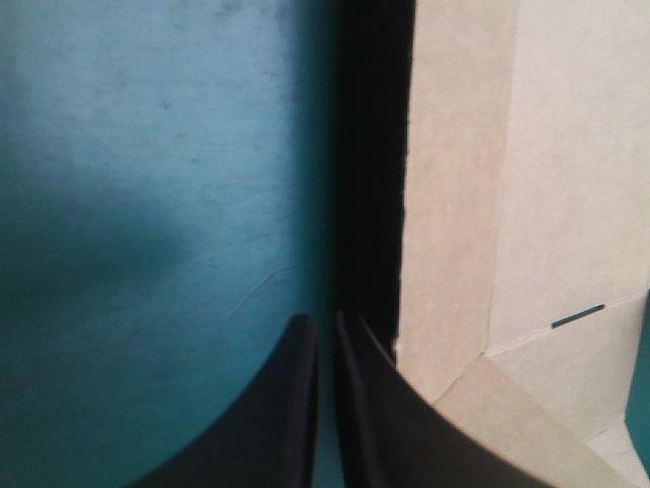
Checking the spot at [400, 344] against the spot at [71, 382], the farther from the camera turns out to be the spot at [400, 344].
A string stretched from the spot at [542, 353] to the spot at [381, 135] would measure 189 mm.
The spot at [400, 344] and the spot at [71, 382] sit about 104 mm from each other.
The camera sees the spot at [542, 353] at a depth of 287 mm.
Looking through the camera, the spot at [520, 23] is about 219 mm away.
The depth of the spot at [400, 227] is 167 mm.
